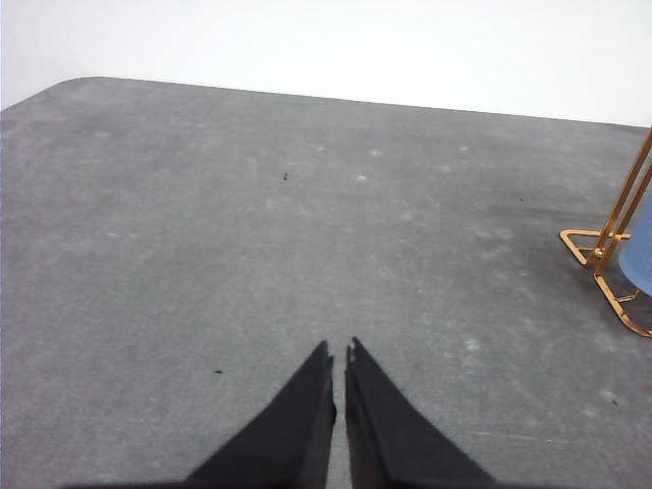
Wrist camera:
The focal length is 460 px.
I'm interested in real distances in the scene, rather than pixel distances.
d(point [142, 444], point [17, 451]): 5 cm
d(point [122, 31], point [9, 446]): 62 cm
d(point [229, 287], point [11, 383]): 13 cm
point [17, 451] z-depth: 20 cm
